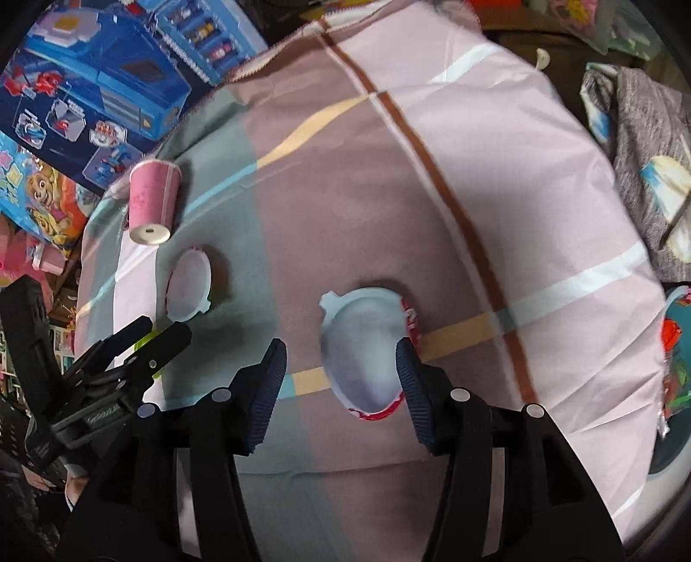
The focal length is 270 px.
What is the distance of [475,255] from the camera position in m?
0.15

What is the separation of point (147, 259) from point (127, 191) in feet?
0.58

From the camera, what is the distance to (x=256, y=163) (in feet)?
0.79

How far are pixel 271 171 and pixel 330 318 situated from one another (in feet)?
0.50

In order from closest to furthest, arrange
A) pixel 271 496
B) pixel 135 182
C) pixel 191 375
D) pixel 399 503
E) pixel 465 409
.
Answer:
pixel 465 409 → pixel 399 503 → pixel 271 496 → pixel 191 375 → pixel 135 182

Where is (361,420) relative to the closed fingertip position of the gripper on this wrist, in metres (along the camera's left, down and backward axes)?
(-0.011, 0.051, -0.017)

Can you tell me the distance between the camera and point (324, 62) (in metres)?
0.23

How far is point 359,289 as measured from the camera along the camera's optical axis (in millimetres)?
169

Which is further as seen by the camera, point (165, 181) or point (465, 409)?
point (165, 181)

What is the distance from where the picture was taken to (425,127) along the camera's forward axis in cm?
16.8

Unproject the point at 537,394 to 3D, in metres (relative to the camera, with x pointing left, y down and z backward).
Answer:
(-0.114, 0.068, -0.112)

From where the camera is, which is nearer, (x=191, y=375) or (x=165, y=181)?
(x=191, y=375)

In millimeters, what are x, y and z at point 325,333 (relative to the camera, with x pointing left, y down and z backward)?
(9, 33, -157)

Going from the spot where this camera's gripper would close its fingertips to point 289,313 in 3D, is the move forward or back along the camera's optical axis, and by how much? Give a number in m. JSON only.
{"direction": "forward", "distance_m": 0.053}

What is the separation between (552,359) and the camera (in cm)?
11.4

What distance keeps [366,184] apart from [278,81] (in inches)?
8.08

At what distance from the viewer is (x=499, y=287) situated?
5.44 inches

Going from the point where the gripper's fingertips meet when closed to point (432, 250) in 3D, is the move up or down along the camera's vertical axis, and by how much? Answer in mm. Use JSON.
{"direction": "up", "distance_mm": 54}

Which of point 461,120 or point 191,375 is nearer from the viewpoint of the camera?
point 461,120

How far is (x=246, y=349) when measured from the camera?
18.6 cm

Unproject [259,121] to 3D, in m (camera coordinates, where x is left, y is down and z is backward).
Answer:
(0.089, -0.169, -0.241)

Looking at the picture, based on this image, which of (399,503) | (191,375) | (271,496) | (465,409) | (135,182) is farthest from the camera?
(135,182)

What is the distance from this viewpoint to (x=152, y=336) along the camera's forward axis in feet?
0.73

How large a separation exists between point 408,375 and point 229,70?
373 mm

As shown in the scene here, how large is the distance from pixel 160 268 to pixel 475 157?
0.32 m

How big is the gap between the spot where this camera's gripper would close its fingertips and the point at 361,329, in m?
0.02

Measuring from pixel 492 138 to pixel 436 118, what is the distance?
1.74 inches
